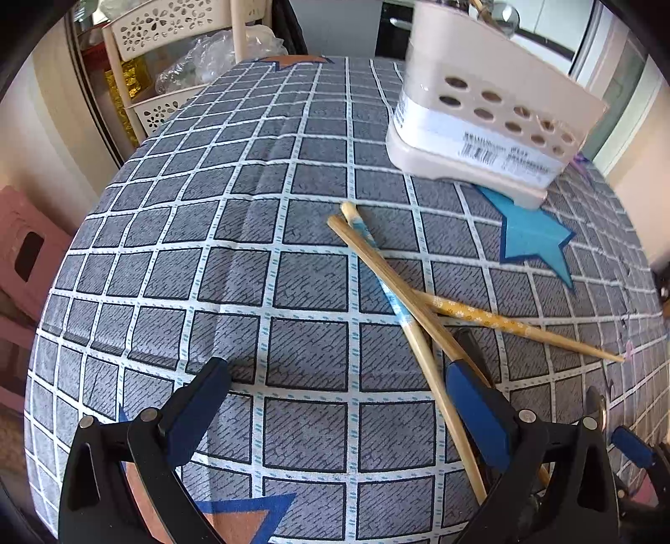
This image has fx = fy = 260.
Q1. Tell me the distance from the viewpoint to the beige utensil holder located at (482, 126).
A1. 5.1 inches

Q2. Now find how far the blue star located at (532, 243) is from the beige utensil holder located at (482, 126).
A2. 3.9 inches

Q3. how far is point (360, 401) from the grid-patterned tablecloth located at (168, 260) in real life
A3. 5.4 inches

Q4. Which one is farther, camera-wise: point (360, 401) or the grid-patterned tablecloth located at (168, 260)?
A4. the grid-patterned tablecloth located at (168, 260)

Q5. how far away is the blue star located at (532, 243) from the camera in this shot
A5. 6.4 inches

